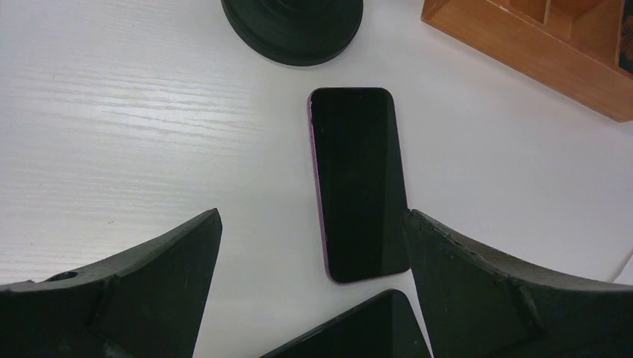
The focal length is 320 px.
The longest measurement of the phone is around 15 cm.
Comparing the counter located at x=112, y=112 with the orange tray, the nearer to the camera is the counter.
The phone appears at a camera distance of 24 cm.
